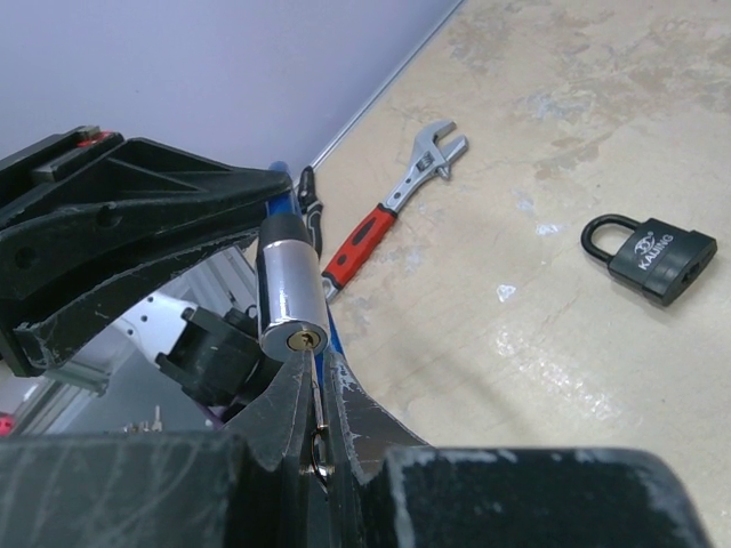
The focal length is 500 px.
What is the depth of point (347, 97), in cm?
73.3
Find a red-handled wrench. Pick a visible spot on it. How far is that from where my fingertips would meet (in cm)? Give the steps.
Where the fingertips would meet: pixel (319, 368), depth ~ 14.8 cm
Red-handled wrench: pixel (386, 218), depth ~ 55.6 cm
Ahead = object depth - fingertip depth = 55.6 - 14.8 = 40.8 cm
Right of the fingertips ~ 7.0 cm
Down from the fingertips ~ -9.6 cm
Total distance = sqrt(ahead**2 + right**2 + down**2) = sqrt(40.8**2 + 7.0**2 + (-9.6)**2) = 42.5 cm
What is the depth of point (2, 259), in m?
0.155
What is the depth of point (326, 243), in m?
0.617
